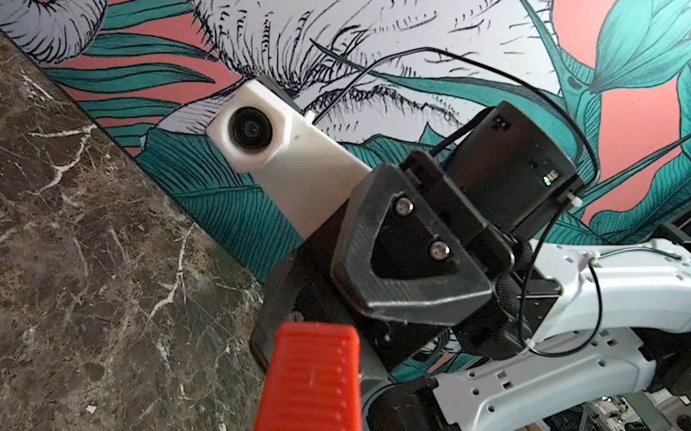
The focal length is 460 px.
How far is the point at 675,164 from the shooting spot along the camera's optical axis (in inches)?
28.69

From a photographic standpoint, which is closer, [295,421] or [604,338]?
[295,421]

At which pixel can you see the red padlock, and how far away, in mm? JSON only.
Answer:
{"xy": [308, 423], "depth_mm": 84}

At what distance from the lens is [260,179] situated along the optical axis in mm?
226

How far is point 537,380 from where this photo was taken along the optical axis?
443 mm

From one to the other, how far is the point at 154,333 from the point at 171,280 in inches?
3.18

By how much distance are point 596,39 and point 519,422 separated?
1.577ft

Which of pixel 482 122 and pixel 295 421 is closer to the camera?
pixel 295 421

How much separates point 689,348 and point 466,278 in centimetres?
33.0

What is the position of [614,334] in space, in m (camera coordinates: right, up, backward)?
(0.227, -0.094, -0.423)

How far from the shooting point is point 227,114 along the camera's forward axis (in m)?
0.210

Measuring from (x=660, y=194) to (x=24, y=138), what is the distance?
0.862 m

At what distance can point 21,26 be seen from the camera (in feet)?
1.938

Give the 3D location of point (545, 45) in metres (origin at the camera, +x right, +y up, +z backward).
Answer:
(0.267, 0.217, -0.644)

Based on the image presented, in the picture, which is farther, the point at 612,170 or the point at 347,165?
the point at 612,170

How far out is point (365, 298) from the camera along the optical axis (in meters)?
0.138

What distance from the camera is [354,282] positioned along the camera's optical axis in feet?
0.455

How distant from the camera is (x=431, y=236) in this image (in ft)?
0.626
